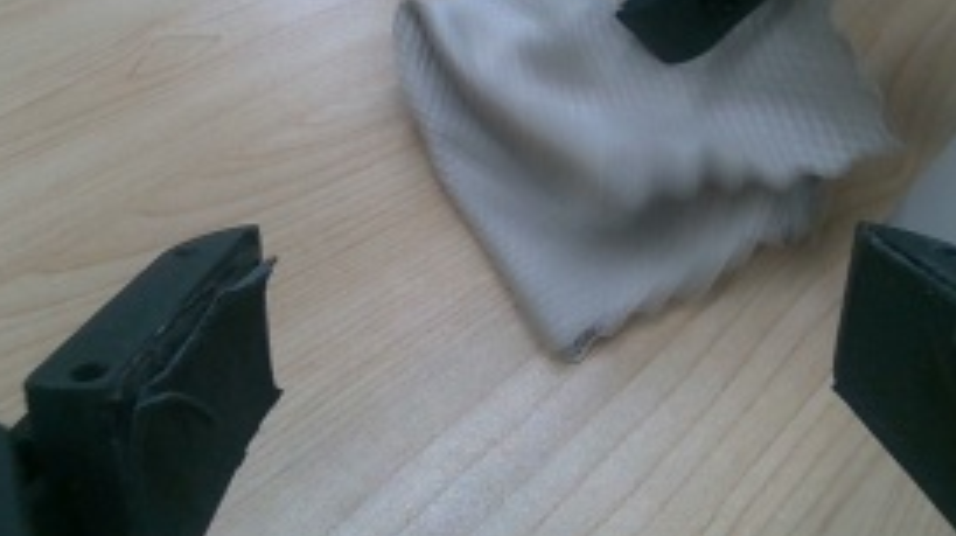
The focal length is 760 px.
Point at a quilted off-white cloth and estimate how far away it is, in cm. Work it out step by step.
Pixel: (625, 162)
Edge pixels: (452, 195), (838, 38)
Size in pixels = sqrt((838 - 452)**2 + (195 - 38)**2) = 417 px
Physical size ~ 11.3 cm
Depth = focal length * physical size / size in pixels = 760 * 11.3 / 417 = 20.6 cm
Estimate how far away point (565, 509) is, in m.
0.17
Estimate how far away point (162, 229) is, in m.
0.21
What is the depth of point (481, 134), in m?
0.22
